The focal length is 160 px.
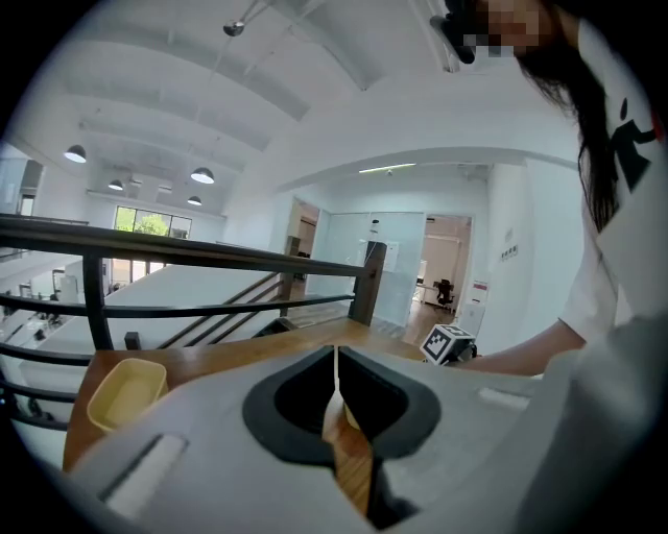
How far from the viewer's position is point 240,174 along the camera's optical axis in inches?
151.12

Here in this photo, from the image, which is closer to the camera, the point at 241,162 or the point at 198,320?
the point at 198,320

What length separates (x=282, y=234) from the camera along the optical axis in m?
3.08

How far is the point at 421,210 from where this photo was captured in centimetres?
263.6

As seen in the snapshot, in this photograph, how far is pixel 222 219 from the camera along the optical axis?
467.0 centimetres

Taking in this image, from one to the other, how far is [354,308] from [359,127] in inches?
77.93

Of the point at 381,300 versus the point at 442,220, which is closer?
the point at 381,300

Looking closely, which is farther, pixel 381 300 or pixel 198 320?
pixel 381 300

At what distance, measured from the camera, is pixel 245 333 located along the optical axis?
6.051 ft

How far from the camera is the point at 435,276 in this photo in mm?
4453

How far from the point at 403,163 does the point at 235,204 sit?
4.56m

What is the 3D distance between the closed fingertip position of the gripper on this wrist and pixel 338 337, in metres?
0.55

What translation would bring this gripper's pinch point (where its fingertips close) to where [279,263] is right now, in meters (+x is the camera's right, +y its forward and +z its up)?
(-0.246, 0.532, 0.080)

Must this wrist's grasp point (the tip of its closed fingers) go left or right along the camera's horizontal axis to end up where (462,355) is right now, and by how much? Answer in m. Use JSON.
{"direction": "right", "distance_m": 0.258}

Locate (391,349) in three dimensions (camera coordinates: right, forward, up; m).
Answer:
(0.223, 0.569, -0.320)

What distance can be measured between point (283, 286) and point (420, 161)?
227.2 centimetres

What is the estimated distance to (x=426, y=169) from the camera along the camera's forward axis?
8.185 ft

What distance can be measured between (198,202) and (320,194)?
4095mm

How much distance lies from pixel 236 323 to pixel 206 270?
759 mm

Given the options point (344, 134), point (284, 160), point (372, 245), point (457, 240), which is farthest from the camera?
point (457, 240)

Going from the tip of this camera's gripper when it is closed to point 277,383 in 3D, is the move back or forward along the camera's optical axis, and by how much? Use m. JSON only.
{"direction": "back", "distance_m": 0.055}

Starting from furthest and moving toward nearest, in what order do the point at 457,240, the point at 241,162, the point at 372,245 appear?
the point at 457,240, the point at 241,162, the point at 372,245

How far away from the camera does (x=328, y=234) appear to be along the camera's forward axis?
153.86 inches

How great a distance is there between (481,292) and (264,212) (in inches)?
154.07

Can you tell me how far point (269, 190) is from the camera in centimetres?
270.4

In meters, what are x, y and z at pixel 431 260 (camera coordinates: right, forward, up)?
(3.020, 4.537, 0.301)

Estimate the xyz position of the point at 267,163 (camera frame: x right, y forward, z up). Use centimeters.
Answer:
(-144.4, 282.8, 226.7)
